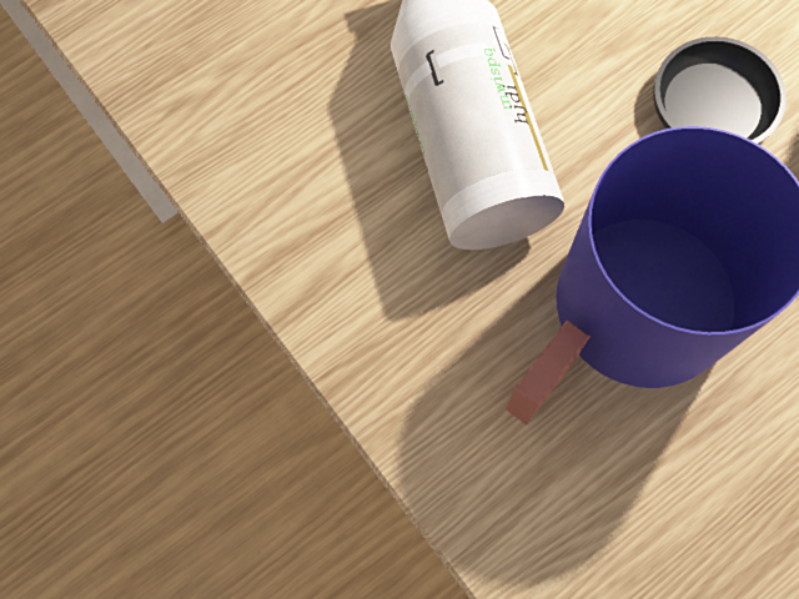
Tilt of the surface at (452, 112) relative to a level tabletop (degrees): 27°
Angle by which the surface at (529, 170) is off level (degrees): 27°
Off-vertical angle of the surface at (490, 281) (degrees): 90°
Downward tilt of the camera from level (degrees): 72°
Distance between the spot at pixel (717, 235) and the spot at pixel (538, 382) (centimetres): 13.9 centimeters
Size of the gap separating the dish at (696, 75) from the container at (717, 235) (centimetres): 4.4 centimeters
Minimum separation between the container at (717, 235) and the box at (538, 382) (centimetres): 0.5 centimeters
